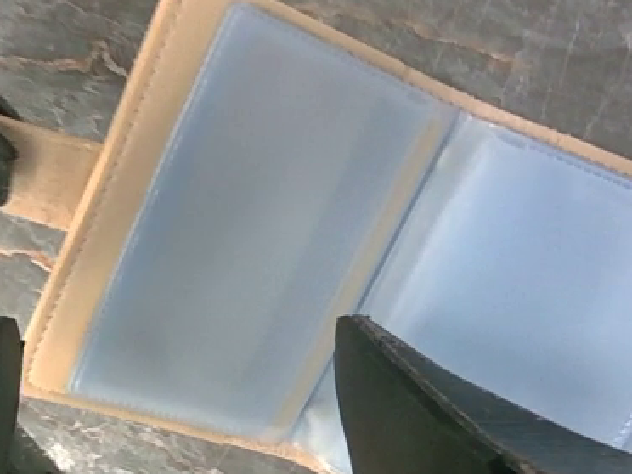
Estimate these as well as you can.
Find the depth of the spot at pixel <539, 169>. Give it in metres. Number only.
0.18
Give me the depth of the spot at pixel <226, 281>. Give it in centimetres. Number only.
17
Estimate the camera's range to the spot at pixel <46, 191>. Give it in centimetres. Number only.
14
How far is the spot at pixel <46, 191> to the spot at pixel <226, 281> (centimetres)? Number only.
5
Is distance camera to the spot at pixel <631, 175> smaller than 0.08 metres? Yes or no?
no
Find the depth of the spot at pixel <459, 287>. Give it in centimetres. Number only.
18
